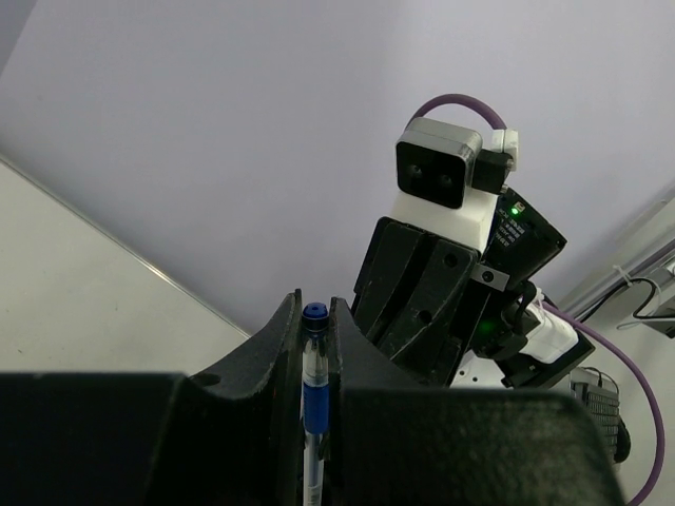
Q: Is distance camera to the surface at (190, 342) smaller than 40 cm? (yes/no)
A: No
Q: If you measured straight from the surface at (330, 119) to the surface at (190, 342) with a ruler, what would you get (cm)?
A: 42.9
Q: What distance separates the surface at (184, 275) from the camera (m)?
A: 0.792
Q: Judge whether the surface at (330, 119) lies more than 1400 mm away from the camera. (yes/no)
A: No
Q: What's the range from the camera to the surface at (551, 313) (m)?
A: 0.464
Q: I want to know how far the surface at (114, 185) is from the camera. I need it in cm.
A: 72.5
